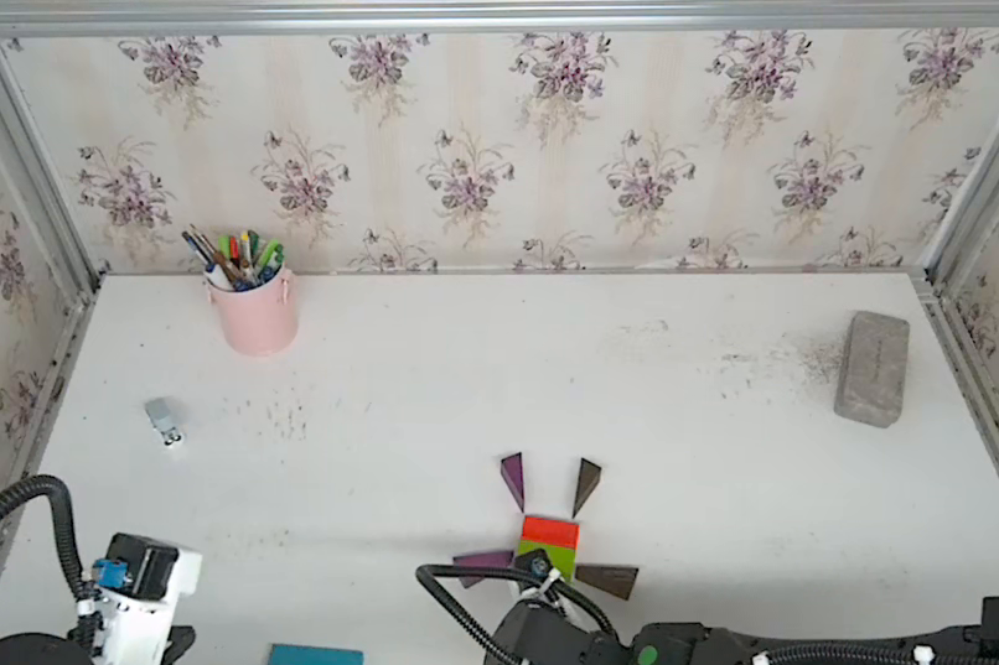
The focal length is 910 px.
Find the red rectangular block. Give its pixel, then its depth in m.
(537, 530), 0.961 m
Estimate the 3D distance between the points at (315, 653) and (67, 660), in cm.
47.3
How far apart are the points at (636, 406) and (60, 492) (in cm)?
75.3
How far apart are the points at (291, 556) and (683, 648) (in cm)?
49.8
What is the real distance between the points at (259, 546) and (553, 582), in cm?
37.5
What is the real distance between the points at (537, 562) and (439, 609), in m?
0.14
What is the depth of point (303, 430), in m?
1.06
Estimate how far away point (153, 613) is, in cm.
50.4
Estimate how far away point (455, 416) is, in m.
1.08
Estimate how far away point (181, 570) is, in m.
0.52
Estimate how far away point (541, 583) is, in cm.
74.1
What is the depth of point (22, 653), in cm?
42.3
